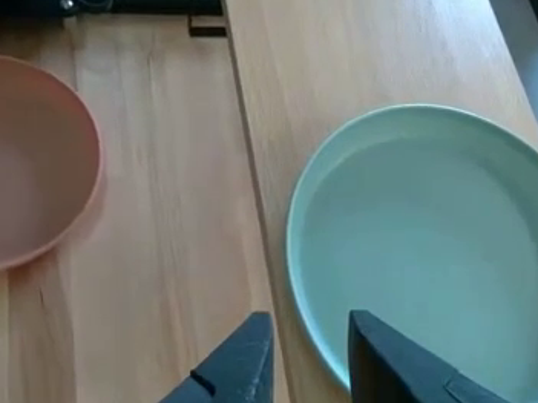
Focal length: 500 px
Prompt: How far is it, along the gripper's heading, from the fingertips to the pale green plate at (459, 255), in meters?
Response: 0.163 meters along the approach axis.

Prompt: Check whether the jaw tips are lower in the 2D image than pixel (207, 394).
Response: No.

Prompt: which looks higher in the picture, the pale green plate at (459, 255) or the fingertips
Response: In the picture, the pale green plate at (459, 255) appears higher than the fingertips.

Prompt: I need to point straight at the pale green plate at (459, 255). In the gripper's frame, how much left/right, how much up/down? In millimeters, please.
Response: The in-plane displacement from the gripper axis to the pale green plate at (459, 255) amounts to 96 millimeters to the right and 46 millimeters down.

